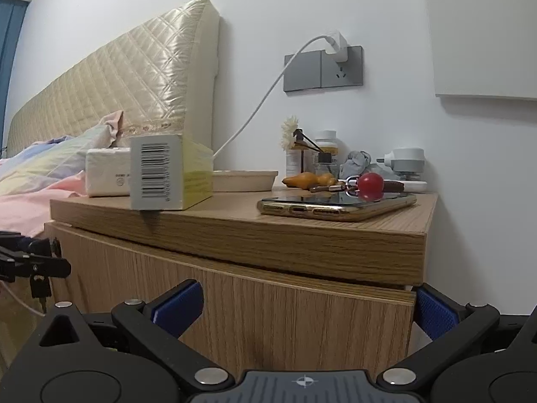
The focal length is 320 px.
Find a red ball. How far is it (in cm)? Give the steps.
Pixel: (371, 184)
Edges: (357, 183), (384, 183)
Apparent span = 384 − 357 = 27 px
Physical span ≈ 3.3 cm
Depth = focal length × physical span ÷ apparent span = 320 × 3.3 ÷ 27 = 39.1 cm
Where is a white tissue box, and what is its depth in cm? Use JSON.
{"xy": [108, 166], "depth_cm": 32.2}
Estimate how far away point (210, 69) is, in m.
0.688
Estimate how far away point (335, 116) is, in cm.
60.6
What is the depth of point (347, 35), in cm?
57.6
